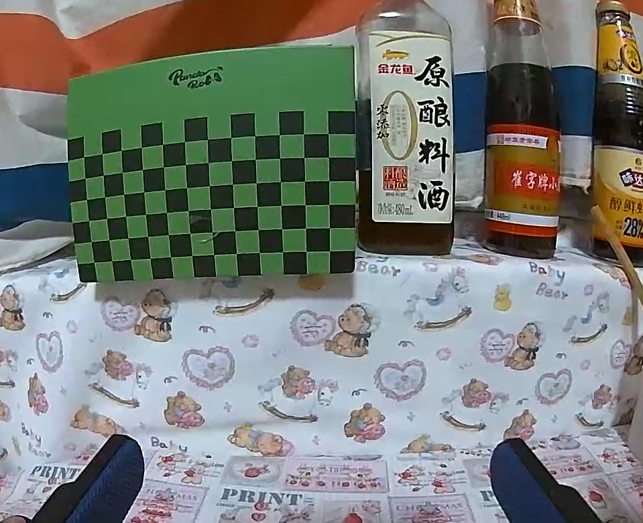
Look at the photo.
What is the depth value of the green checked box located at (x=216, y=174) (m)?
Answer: Roughly 0.223 m
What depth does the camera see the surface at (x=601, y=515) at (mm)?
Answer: Roughly 189 mm
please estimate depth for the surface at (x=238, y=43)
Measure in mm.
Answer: Roughly 329 mm
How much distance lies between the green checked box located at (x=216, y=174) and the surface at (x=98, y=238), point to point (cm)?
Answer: Roughly 8.5 cm
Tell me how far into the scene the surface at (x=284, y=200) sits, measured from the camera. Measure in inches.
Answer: Roughly 9.0 in
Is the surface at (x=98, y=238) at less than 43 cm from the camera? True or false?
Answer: True
